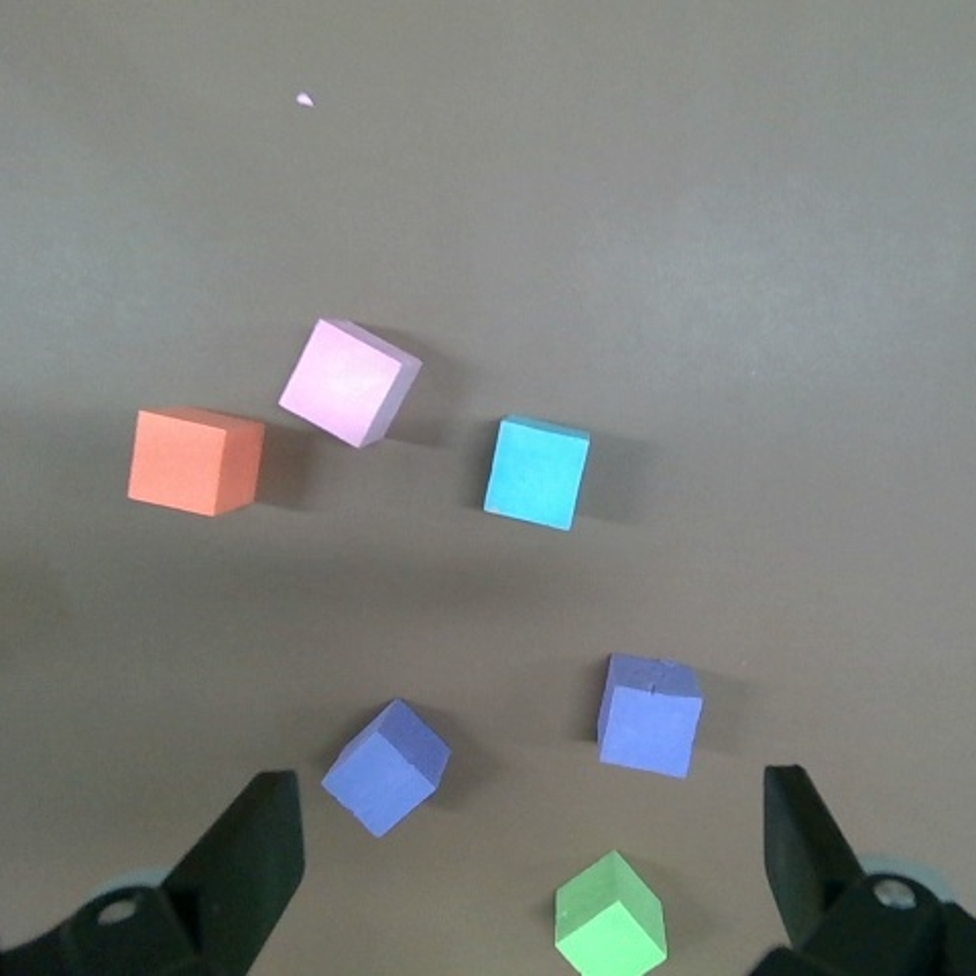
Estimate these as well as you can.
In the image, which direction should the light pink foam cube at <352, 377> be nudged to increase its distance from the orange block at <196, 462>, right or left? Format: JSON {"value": "right"}
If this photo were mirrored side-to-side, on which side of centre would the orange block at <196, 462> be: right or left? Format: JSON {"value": "right"}
